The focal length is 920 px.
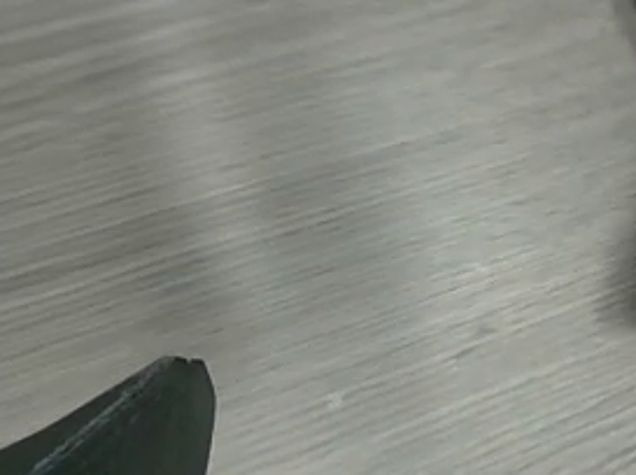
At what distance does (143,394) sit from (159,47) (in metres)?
0.120

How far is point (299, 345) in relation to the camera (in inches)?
9.57

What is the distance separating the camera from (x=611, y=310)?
0.263 m

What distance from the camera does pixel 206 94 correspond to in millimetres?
233

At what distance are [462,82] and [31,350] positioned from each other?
12.8 centimetres

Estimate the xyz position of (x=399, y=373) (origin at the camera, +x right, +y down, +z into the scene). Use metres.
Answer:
(0.023, 0.037, 0.250)

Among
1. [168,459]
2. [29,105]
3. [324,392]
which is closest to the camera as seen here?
[168,459]

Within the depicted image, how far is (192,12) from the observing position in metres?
0.231

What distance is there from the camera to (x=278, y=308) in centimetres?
24.1

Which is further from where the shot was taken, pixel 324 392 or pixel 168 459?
pixel 324 392

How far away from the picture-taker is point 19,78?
0.734ft

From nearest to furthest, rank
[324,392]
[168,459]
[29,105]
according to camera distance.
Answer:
1. [168,459]
2. [29,105]
3. [324,392]

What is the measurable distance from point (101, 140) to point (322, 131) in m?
0.054

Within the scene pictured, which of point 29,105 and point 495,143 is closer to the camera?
point 29,105

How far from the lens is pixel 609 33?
0.256 m

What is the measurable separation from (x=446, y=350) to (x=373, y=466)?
38 millimetres

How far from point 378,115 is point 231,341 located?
70 mm

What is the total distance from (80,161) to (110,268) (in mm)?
26

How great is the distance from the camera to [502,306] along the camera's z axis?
0.836ft

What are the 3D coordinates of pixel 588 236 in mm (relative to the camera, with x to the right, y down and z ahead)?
(79, 0, 259)

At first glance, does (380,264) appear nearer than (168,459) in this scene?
No

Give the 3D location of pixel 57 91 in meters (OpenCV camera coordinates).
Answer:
(-0.060, -0.034, 0.226)

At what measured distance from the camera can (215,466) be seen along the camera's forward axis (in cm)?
24.0
